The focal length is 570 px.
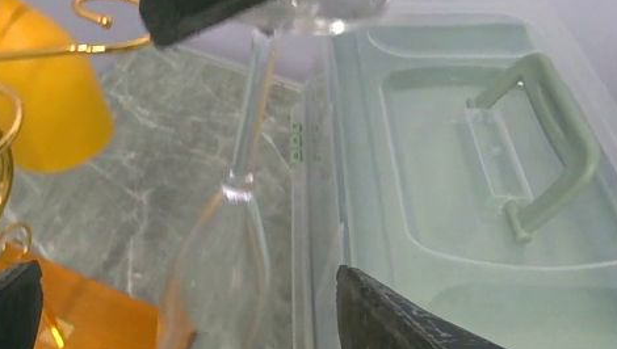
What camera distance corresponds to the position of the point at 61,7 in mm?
668

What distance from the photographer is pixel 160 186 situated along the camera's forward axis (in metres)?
0.625

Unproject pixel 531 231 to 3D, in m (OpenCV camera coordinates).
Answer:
(0.120, 0.032, 0.335)

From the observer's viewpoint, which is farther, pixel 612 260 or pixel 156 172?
pixel 156 172

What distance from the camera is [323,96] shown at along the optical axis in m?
0.460

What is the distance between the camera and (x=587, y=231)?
1.109 ft

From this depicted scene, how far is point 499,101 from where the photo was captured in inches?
15.73

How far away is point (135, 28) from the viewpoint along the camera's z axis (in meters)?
0.814

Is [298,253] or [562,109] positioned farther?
[298,253]

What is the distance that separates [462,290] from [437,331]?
0.206 m

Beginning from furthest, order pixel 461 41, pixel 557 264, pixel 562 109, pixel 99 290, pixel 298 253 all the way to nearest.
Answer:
pixel 99 290
pixel 461 41
pixel 298 253
pixel 562 109
pixel 557 264

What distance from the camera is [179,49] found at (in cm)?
83.4

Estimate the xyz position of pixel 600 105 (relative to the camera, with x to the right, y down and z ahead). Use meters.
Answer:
(0.192, -0.045, 0.419)

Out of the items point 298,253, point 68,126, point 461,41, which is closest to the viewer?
point 68,126

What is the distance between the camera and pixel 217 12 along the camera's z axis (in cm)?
14.2

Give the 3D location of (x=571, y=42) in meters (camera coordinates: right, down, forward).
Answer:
(0.197, -0.100, 0.478)

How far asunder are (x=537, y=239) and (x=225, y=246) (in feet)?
0.613

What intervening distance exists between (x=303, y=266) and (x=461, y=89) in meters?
0.166

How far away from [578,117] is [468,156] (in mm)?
63

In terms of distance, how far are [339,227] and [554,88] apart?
0.146 meters

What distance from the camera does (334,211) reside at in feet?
1.175

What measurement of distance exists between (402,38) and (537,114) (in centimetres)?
13.9

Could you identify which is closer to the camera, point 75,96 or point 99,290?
point 75,96
